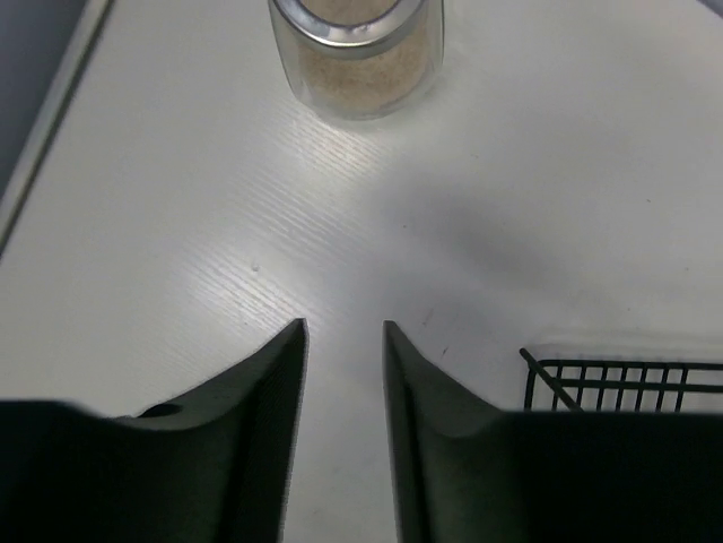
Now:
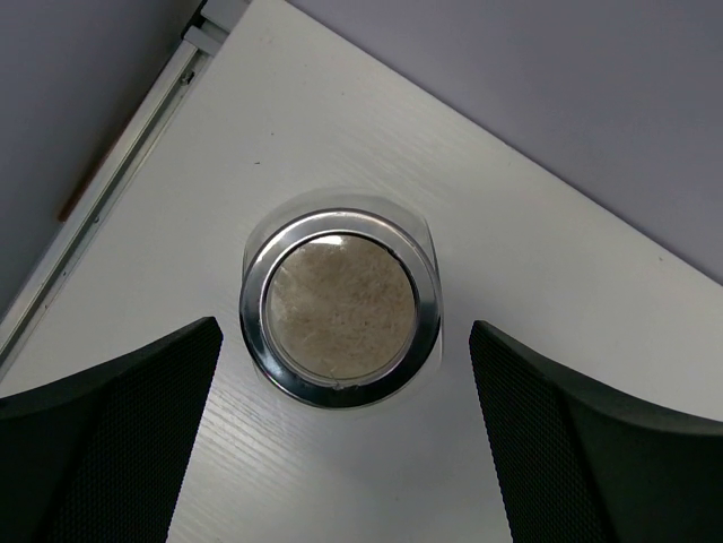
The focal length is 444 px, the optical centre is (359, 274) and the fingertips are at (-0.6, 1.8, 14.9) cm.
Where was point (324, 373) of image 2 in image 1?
[338, 19]
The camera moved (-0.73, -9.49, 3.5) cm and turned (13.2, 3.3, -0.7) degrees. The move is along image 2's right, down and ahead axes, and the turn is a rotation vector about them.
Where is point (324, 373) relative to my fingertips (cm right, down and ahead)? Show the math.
In image 1: (338, 19)
Lens distortion: small
Corrected for the turn = (338, 19) rotated by (-13.2, -3.3, 0.7) degrees = (318, 140)
Parallax in y = 140 - 373 = -233 px
Pixels from centre = 140 - 274 = -134 px
Depth = (focal length * move down - pixels from centre * move ahead) / parallax = (444 * (-9.49) - (-134) * 3.5) / (-233) = (-4213.56 - (-469)) / (-233) = -3744.56 / (-233) = 16.1 cm
Right of the camera = (x - centre x) * depth / focal length = (324 - 359) * 16.1 / 444 = -1.3 cm
Down from the camera = (y - centre y) * depth / focal length = (373 - 274) * 16.1 / 444 = 3.6 cm
From the fingertips = (right, down, depth) - fingertips = (-1.3, 3.6, 16.1) - (-0.6, 1.8, 14.9) = (-0.7, 1.8, 1.2) cm
If I closed now, would that point be between the fingertips? no
